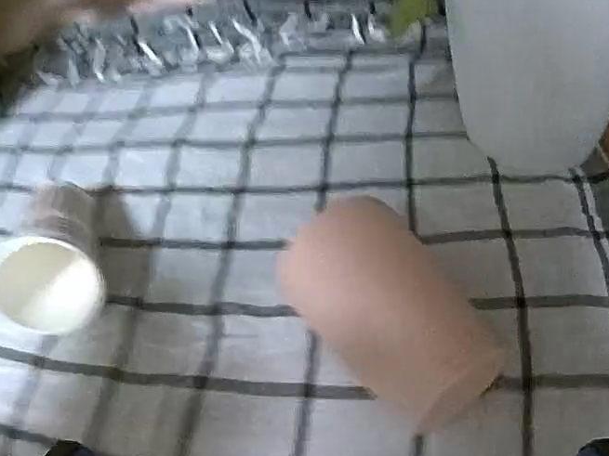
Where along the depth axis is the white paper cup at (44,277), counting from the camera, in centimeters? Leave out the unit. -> 31.8
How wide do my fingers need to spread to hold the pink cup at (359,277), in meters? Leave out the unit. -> 0.063
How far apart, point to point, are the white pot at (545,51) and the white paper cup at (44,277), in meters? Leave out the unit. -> 0.329
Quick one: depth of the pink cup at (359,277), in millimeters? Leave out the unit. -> 263
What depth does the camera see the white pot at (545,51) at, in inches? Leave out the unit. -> 11.9
